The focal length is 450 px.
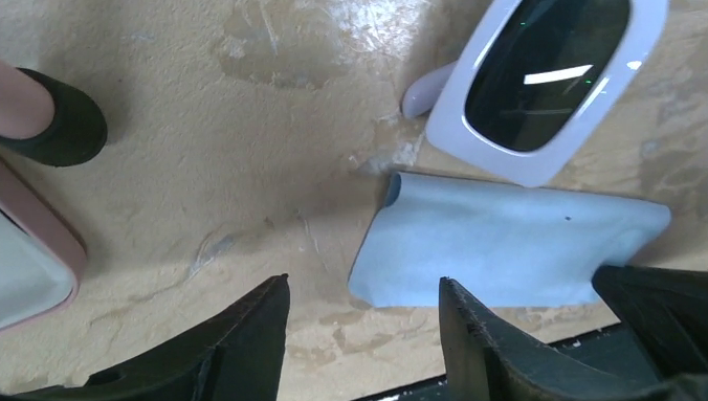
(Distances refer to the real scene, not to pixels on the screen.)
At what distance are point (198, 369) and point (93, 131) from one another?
2.69 inches

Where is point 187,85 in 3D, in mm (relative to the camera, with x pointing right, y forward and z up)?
(-45, 126, 31)

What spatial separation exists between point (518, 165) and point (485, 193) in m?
0.034

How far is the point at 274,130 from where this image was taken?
0.456 ft

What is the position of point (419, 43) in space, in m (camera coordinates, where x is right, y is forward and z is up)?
(0.019, 0.132, 0.046)

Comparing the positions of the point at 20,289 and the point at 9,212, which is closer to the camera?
the point at 9,212

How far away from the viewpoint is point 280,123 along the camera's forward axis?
138mm

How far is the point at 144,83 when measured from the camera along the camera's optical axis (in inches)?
4.88

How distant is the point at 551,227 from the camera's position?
186mm

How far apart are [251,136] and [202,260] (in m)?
0.051

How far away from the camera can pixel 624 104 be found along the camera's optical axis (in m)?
0.160

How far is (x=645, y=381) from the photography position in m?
0.288

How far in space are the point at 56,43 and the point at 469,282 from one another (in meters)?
0.166

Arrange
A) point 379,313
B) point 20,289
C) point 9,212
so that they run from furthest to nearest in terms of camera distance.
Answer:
point 379,313
point 20,289
point 9,212

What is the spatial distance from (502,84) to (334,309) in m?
0.115

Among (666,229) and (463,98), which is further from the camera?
(666,229)

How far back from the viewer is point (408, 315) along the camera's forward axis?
20.4 cm

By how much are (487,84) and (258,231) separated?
0.296ft

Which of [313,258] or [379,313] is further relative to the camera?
[379,313]

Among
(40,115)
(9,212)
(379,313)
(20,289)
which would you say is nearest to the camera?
(40,115)

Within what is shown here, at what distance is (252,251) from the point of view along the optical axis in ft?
0.538

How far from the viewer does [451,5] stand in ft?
0.420

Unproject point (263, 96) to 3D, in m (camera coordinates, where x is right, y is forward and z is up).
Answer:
(-0.026, 0.132, 0.030)
